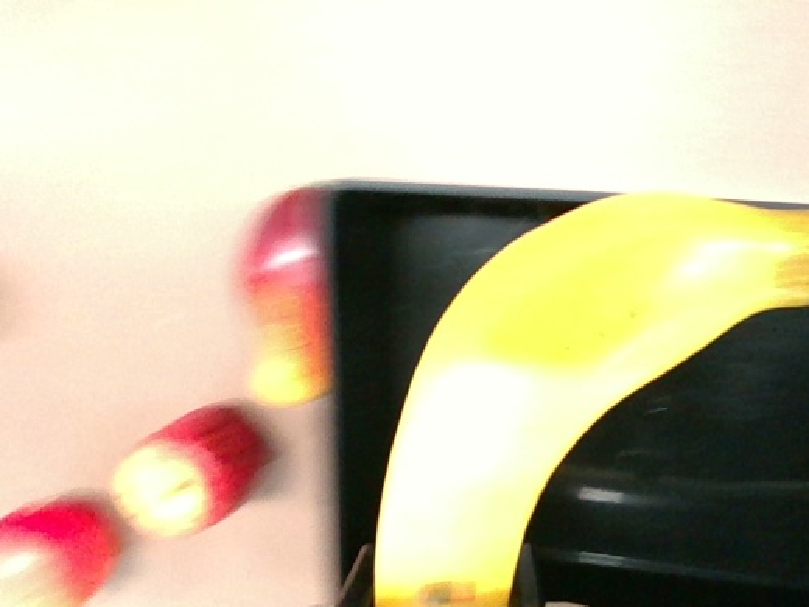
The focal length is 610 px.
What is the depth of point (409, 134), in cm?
32.2
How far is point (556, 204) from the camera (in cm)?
30.6
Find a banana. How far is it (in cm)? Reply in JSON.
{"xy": [601, 298], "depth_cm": 11.2}
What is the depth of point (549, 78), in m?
0.303
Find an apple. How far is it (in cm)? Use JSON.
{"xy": [187, 477], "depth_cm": 33.9}
